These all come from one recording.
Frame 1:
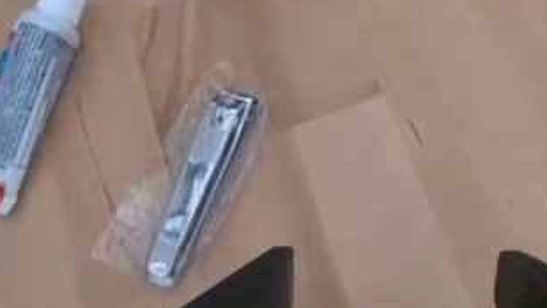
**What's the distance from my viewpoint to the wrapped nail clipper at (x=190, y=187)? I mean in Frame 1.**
23 centimeters

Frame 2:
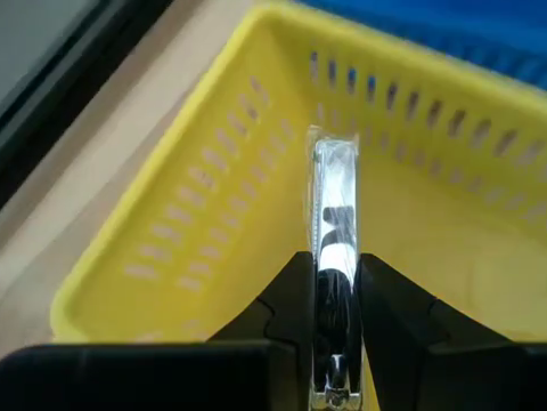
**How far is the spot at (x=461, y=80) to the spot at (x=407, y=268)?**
7 centimeters

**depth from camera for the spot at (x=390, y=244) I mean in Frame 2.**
13 centimeters

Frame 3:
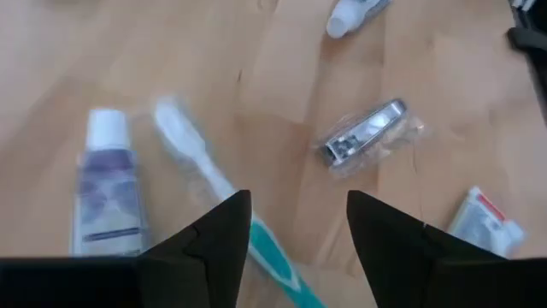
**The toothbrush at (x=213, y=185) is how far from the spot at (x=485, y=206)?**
16 centimeters

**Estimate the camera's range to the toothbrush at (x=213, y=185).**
13 centimeters

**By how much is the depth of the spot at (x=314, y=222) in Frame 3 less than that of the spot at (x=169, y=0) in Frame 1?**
12 centimeters

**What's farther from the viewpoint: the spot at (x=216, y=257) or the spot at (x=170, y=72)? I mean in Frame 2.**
The spot at (x=170, y=72)

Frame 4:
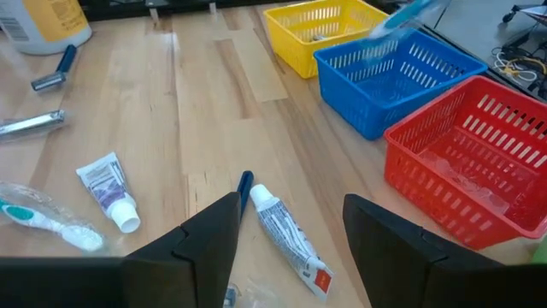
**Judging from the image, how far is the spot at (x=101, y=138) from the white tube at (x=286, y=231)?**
23 centimeters

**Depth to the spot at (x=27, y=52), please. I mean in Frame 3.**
15 centimeters

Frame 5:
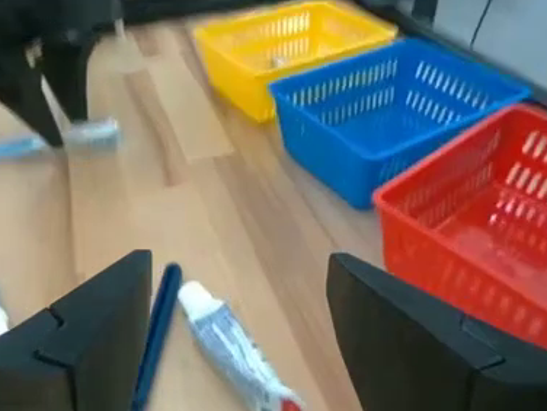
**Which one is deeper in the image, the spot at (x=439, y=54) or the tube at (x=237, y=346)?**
The spot at (x=439, y=54)

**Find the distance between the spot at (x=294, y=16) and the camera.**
49 centimeters

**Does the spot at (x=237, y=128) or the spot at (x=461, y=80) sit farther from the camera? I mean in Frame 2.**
The spot at (x=237, y=128)

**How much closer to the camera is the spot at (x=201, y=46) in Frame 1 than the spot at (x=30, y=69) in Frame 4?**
13 centimeters

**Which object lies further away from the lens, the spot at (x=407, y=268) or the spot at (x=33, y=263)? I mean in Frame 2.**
The spot at (x=33, y=263)

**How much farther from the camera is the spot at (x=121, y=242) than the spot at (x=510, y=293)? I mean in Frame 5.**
8 centimeters

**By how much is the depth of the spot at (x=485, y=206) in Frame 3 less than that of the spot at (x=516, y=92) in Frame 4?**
9 centimeters

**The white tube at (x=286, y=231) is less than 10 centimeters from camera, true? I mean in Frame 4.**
Nope

